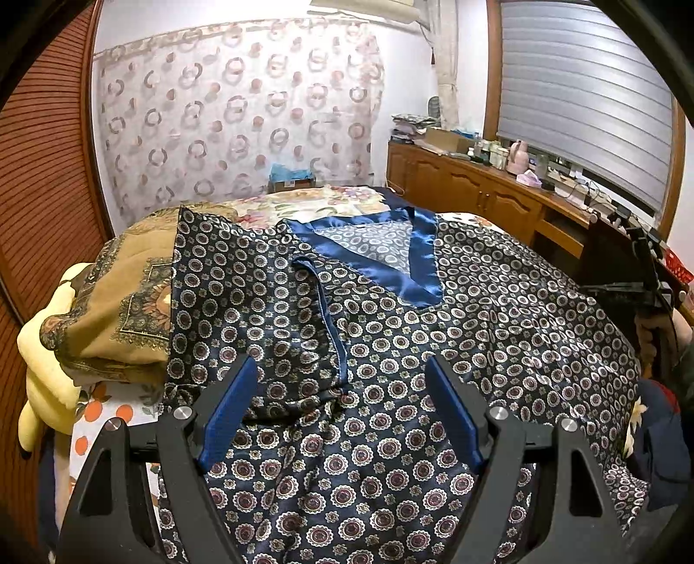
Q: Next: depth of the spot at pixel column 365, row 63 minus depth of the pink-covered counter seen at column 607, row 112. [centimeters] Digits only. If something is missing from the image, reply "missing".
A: missing
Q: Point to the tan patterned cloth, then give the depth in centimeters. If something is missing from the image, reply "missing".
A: column 126, row 304, 17.4 cm
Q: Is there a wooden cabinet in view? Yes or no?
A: Yes.
